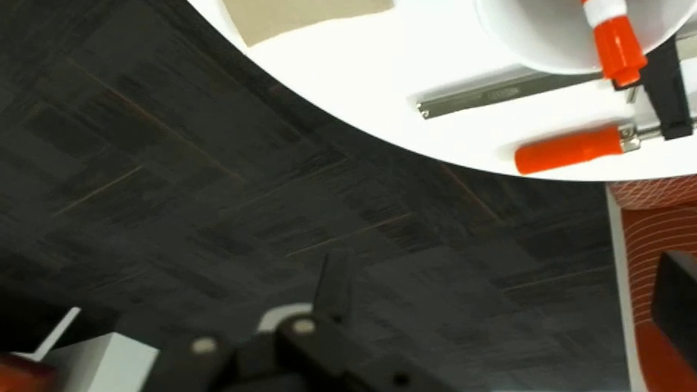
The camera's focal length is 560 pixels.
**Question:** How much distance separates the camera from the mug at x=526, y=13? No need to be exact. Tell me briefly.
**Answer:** Somewhere near 0.3 m.

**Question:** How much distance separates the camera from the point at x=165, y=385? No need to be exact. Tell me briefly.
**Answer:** Somewhere near 0.1 m.

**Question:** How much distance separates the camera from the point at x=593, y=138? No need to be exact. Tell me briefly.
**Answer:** Somewhere near 0.4 m.

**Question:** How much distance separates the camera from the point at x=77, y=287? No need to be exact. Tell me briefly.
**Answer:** Somewhere near 2.9 m.

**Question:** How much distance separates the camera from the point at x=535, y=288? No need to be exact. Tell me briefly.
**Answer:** Somewhere near 2.1 m.

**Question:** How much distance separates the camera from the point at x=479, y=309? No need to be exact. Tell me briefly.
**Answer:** Somewhere near 2.4 m.

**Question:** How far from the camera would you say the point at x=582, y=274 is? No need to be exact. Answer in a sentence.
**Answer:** That's 2.0 m.

